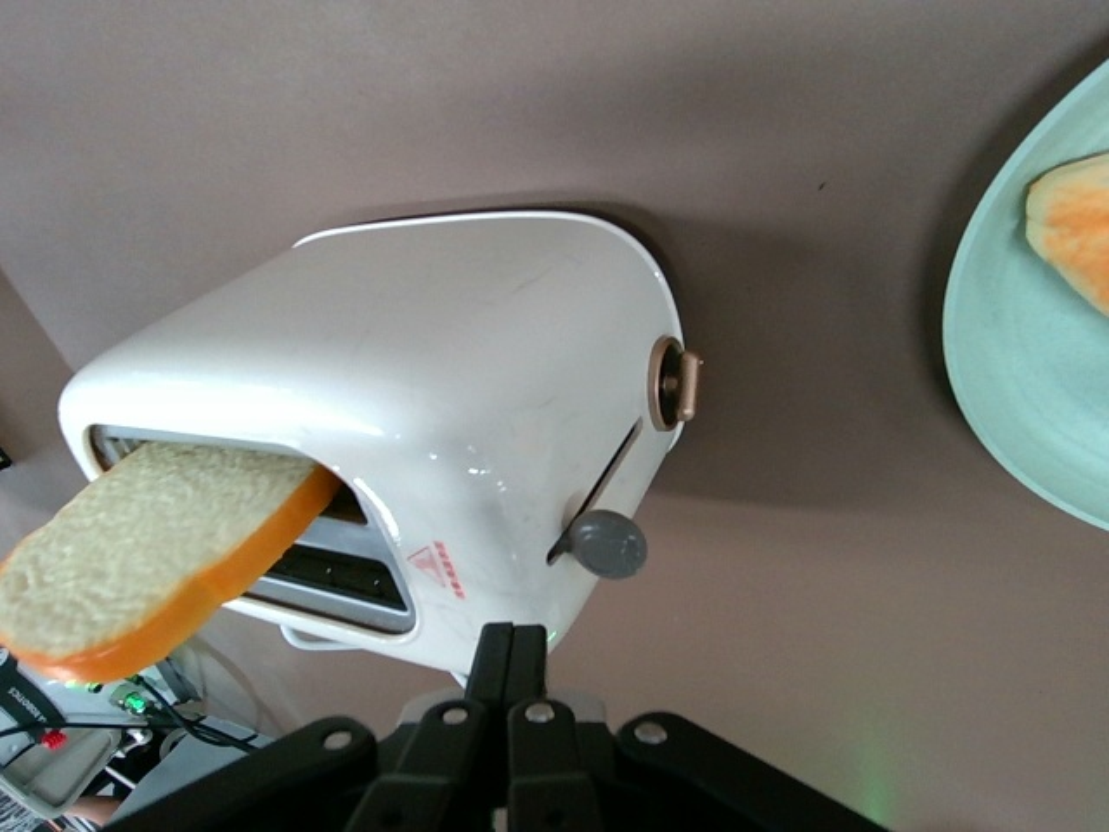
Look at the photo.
Q1. Of the small grey toaster button near x=610, y=545 and the round tan dial near x=671, y=383, which one is farther from the camera?
A1. round tan dial

Q2. the small grey toaster button near x=610, y=545 broader than 0.05 meters
True or false?
A2. False

